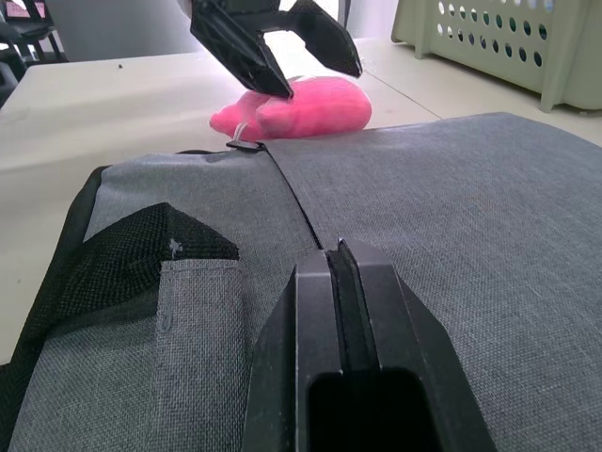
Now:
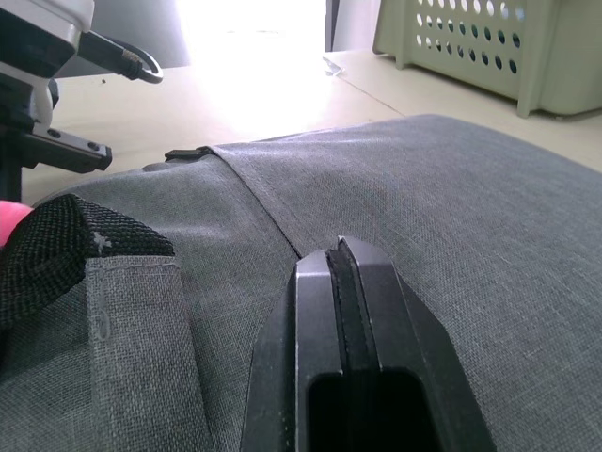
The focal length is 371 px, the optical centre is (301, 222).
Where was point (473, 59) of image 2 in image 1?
[496, 50]
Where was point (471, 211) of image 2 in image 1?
[499, 213]
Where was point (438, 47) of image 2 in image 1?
[460, 37]
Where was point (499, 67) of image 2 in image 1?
[523, 59]
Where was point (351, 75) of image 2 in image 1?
[368, 64]
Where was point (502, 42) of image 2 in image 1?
[528, 34]
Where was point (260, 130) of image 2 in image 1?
hidden
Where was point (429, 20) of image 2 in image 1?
[451, 8]
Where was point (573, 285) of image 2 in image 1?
out of view
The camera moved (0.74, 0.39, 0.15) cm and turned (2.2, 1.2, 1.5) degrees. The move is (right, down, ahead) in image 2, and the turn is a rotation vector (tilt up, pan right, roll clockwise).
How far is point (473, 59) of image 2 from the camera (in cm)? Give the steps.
In image 1: (496, 50)
Lens distortion: small
With the camera's turn undone = (496, 50) rotated by (-2.2, -1.2, -1.5) degrees = (479, 64)
Disparity in x = 479 − 473 = 6 px, too small to triangulate
Estimated depth ≈ 39.9 cm
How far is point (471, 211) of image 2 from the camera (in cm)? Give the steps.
In image 1: (499, 213)
Lens distortion: small
With the camera's turn undone = (499, 213) rotated by (-2.2, -1.2, -1.5) degrees = (489, 222)
Disparity in x = 489 − 471 = 18 px
Pixels from centre = 489 − 301 = 188 px
Depth = (focal length × move right − pixels from centre × move ahead) ÷ disparity = (371 × 0.74 − 188 × 0.15) ÷ 18 = (274.54 − 28.2) ÷ 18 = 246.34 ÷ 18 = 13.7 cm
